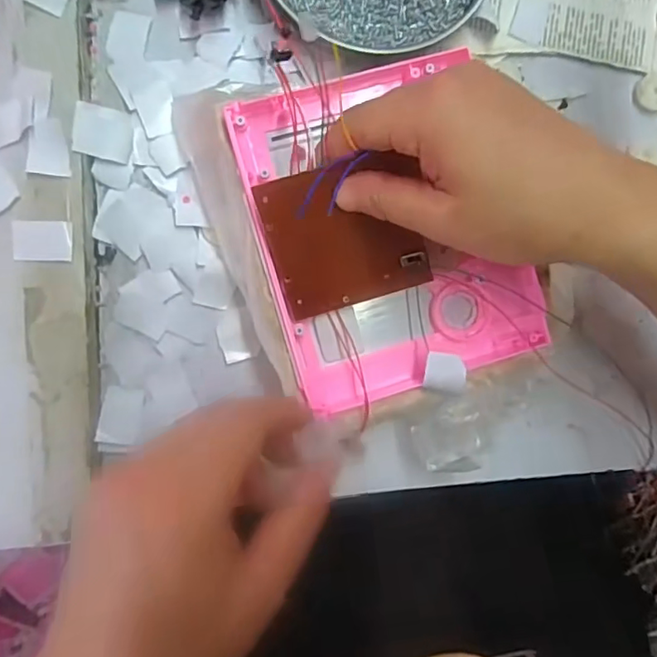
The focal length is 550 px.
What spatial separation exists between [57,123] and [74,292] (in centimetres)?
8.9

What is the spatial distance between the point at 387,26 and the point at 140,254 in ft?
0.62

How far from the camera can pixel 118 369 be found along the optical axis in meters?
0.31

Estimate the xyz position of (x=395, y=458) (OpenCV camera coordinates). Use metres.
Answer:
(0.039, 0.074, 0.332)

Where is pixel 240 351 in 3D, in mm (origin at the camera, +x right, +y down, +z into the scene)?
(-50, 12, 317)

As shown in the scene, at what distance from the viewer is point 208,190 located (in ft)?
0.94

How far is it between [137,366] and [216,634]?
0.506 ft

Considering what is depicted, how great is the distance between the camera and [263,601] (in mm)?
211

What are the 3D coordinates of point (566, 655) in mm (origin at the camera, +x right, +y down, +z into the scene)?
(157, 213, 387)

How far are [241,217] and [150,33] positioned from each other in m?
0.12

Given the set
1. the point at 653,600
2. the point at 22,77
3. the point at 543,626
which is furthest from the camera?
the point at 653,600

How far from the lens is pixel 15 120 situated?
27.9cm

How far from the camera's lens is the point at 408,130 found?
203 millimetres

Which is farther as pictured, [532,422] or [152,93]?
[532,422]

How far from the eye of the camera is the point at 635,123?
12.94 inches

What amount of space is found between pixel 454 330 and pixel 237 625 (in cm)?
17.0

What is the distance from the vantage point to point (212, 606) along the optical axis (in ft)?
0.65

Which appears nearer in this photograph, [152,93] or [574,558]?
[152,93]

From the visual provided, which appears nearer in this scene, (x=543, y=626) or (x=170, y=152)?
(x=170, y=152)

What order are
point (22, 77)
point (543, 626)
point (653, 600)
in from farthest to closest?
point (653, 600) → point (543, 626) → point (22, 77)

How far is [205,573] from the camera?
0.20 meters

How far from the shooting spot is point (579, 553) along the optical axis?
1.296ft

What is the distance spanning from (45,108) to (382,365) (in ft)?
0.73
